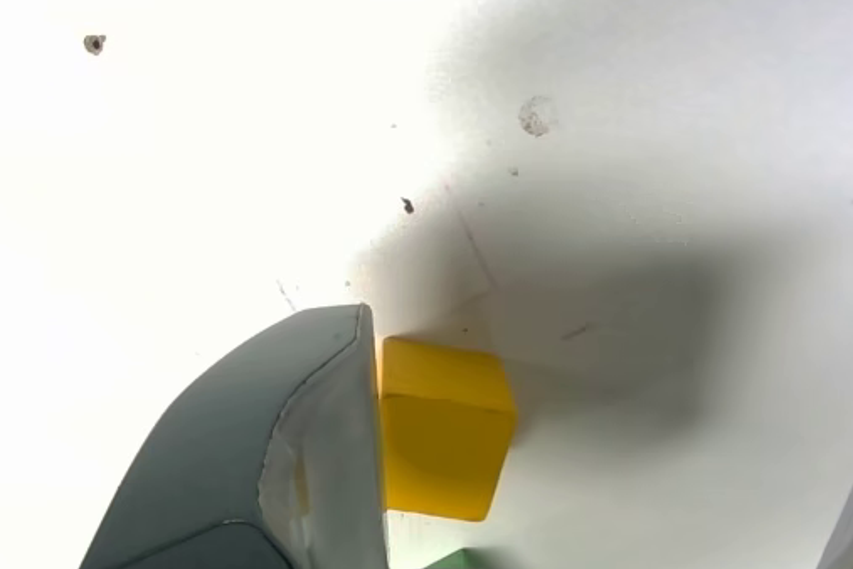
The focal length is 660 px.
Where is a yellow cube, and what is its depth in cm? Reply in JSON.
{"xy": [445, 428], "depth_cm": 18.8}
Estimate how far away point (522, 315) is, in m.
0.215
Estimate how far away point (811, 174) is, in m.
0.193
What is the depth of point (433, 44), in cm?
18.2
